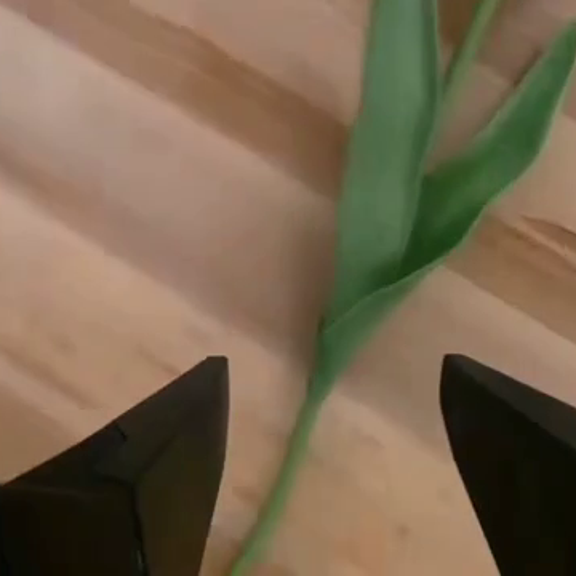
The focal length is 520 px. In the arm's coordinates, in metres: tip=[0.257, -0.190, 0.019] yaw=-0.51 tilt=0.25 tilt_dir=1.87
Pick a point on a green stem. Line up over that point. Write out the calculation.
Green stem: at (290, 464)
Where the gripper would land: (353, 337)
Offset right in the picture ≈ -0.017 m
Offset up in the picture ≈ -0.039 m
Picture right, in the arm's axes = (cos(yaw), sin(yaw)) = (cos(-0.51), sin(-0.51)) = (0.873, -0.488)
Picture up, in the arm's axes = (-sin(yaw), cos(yaw)) = (0.488, 0.873)
Move = offset right × picture right + offset up × picture up = -0.017 × (0.873, -0.488) + (-0.039) × (0.488, 0.873) = (-0.034, -0.026) m
Target = tip + move = (0.257, -0.190) + (-0.034, -0.026) = (0.223, -0.216) m
Distance to move = √((-0.034)² + (-0.026)²) = 0.043 m
Already lined up (within 0.02 m)? 0.043 ≥ 0.02, so no
